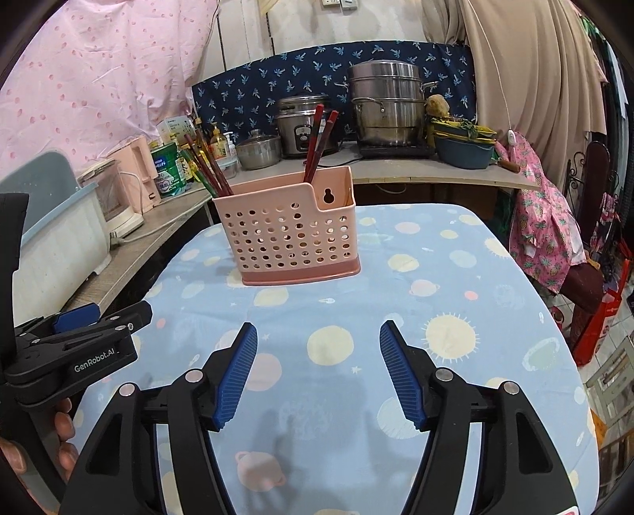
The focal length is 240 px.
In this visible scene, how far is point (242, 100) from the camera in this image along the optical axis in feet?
3.262

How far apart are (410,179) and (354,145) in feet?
1.775

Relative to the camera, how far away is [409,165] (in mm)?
701

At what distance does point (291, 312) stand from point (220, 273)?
6.89 inches

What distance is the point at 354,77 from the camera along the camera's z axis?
2.171ft

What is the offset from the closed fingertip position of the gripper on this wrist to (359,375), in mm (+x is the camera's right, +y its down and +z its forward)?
(40, 73, 98)

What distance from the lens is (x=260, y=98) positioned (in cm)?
98.9

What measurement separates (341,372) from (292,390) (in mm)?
53

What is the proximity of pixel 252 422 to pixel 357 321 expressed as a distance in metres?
0.164

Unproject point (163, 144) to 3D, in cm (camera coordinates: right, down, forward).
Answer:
(-74.2, -58.1, 89.2)

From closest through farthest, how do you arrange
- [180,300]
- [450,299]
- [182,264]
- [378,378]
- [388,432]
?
[388,432]
[378,378]
[450,299]
[180,300]
[182,264]

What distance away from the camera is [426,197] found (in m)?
0.739

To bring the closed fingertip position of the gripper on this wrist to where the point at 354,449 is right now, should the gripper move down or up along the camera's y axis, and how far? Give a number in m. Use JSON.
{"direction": "down", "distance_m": 0.121}

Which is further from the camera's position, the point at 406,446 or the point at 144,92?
the point at 144,92

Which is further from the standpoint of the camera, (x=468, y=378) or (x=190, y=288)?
(x=190, y=288)

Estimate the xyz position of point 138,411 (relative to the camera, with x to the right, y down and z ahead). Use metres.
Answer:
(-0.058, 0.047, 0.053)

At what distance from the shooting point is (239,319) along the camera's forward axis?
0.313m

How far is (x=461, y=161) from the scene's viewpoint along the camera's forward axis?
649mm

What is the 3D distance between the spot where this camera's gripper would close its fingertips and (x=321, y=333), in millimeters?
155

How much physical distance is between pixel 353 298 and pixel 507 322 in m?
0.207

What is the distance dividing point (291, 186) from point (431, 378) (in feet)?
0.832

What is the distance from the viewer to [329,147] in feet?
2.959

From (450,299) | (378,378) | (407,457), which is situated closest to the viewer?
(407,457)

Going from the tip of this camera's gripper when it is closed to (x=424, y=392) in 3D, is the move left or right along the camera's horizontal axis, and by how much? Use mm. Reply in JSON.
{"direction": "right", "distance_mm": 34}

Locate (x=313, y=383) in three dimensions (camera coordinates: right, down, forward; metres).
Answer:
(-0.005, 0.118, 0.228)

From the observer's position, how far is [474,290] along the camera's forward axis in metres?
0.285

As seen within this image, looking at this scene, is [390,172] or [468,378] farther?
[390,172]
